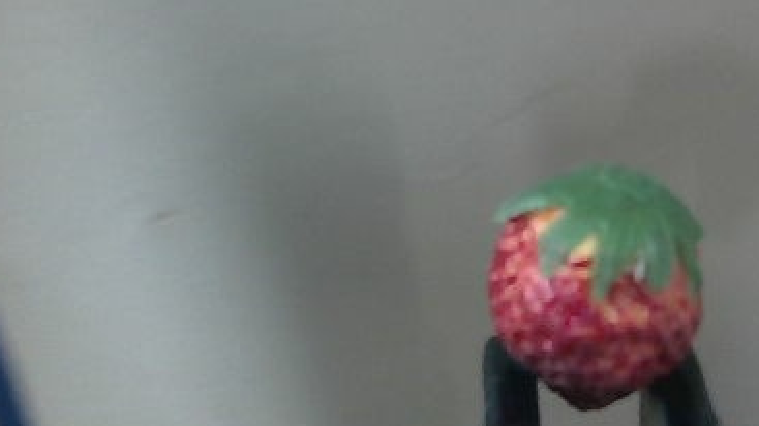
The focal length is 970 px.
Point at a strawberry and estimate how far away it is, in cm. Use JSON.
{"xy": [594, 288], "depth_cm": 13.2}
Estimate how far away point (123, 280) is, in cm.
20.7
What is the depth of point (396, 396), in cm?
21.0
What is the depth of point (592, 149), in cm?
19.0
